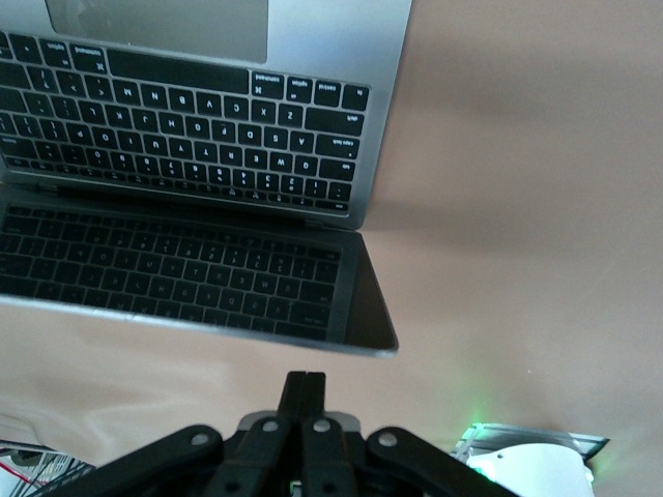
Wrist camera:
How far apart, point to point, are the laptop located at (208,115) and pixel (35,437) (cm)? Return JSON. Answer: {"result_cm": 63.4}
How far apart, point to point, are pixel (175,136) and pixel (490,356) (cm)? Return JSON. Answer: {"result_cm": 39.0}
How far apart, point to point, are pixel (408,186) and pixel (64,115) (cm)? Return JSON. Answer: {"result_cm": 26.2}
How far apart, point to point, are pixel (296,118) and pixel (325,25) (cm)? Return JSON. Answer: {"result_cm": 6.3}
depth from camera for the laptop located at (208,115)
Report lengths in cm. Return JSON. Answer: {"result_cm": 28.4}
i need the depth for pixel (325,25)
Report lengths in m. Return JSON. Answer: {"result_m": 0.245}
